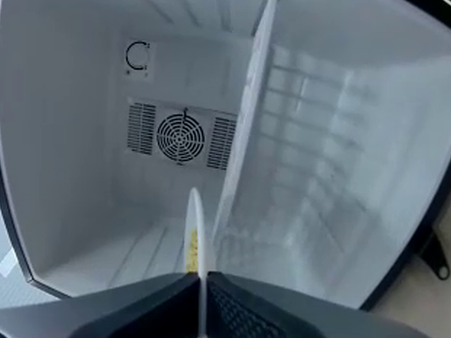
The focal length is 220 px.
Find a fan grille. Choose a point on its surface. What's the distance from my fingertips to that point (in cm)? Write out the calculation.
Where the fingertips would meet: pixel (196, 273), depth: about 10.7 cm
Fan grille: pixel (181, 138), depth: about 35.2 cm
Ahead = object depth - fingertip depth = 35.2 - 10.7 = 24.5 cm
Right of the fingertips: about -3.8 cm
Down from the fingertips: about -10.4 cm
Straight-line distance = sqrt(ahead^2 + right^2 + down^2) = sqrt(24.5^2 + (-3.8)^2 + (-10.4)^2) = 26.9 cm
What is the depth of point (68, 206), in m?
0.301
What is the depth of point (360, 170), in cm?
25.1
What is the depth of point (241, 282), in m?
0.094
